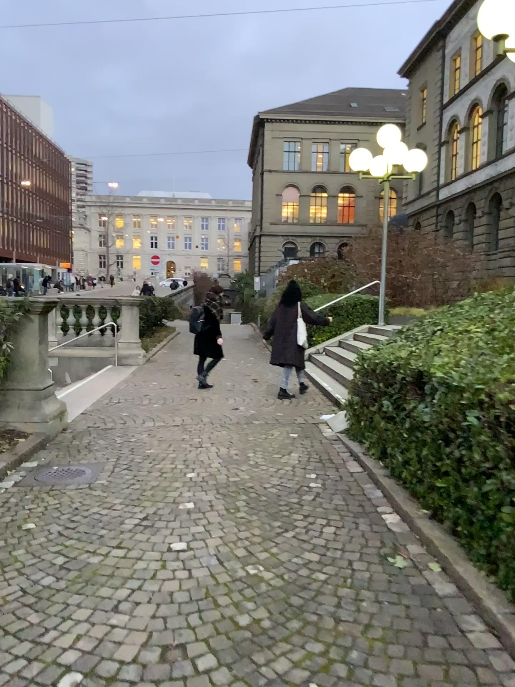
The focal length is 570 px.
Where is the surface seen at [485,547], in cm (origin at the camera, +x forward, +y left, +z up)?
(285, -115, -106)

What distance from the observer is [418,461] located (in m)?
3.79

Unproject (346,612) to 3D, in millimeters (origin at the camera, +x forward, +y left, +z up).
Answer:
(2607, -412, -1267)

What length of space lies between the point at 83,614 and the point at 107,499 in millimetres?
1443

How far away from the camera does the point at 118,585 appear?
2842 mm

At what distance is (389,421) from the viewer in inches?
179

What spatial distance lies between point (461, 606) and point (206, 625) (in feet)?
3.85

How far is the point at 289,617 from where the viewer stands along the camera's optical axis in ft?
8.43

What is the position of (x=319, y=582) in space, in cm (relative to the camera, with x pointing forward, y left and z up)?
(287, -32, -125)

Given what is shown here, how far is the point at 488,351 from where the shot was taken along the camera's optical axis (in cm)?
357

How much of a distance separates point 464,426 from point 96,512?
7.85 feet

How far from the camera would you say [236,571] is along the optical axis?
117 inches

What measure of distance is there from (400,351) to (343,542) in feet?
6.28

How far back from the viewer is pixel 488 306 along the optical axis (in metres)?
4.83

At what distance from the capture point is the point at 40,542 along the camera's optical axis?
336cm

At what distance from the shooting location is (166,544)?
3277mm

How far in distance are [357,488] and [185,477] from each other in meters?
1.32
